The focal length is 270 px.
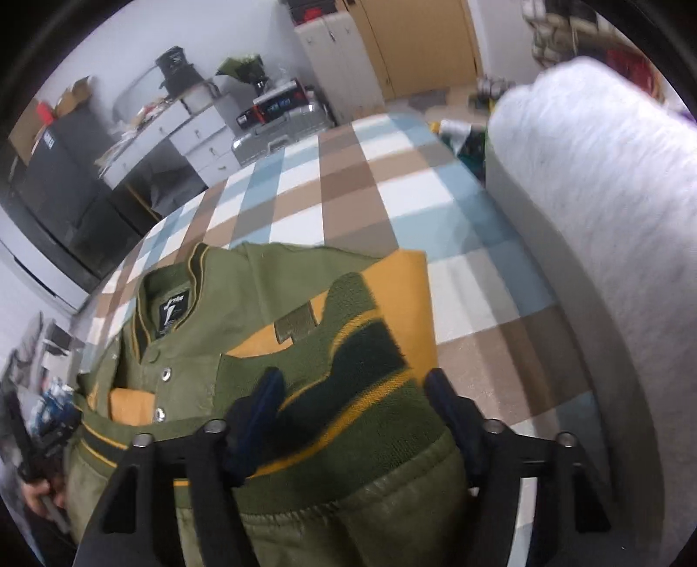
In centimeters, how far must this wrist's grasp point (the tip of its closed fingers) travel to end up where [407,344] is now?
2.9

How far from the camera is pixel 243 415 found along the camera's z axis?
0.080m

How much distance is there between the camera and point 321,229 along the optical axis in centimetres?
24.1

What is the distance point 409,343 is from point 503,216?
14.1 centimetres

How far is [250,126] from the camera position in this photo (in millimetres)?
1003

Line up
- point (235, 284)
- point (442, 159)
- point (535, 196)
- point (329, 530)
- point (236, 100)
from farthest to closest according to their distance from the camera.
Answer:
1. point (236, 100)
2. point (442, 159)
3. point (235, 284)
4. point (535, 196)
5. point (329, 530)

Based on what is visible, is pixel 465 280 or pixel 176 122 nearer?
pixel 465 280

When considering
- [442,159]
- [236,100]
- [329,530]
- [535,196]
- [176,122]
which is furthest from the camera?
[236,100]

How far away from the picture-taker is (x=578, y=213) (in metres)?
0.078

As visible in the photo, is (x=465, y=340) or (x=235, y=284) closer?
(x=465, y=340)

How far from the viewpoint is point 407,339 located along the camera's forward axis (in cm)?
13.1

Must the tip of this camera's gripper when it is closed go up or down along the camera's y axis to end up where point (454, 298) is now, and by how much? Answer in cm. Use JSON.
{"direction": "up", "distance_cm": 4.0}

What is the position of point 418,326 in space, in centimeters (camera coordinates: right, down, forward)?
(3.1, 1.2, 13.5)

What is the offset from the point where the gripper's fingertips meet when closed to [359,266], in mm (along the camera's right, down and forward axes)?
(1, -63, 64)

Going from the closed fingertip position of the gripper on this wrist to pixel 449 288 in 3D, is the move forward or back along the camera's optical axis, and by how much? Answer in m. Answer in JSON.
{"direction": "forward", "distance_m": 0.038}

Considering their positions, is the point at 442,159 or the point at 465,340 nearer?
the point at 465,340

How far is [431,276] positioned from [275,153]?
0.393 m

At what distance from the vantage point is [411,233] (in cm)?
20.4

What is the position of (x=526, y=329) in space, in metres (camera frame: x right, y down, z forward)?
(0.100, 0.015, 0.136)

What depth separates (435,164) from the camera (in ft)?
0.819

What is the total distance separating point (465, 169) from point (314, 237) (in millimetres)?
166

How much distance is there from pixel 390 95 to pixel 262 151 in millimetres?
1014

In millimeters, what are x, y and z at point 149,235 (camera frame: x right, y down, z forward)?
(-460, -150, 455)

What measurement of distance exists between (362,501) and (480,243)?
0.176 meters

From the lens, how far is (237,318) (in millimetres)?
191

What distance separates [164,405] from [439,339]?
20.2 cm

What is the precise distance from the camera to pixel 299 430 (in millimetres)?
102
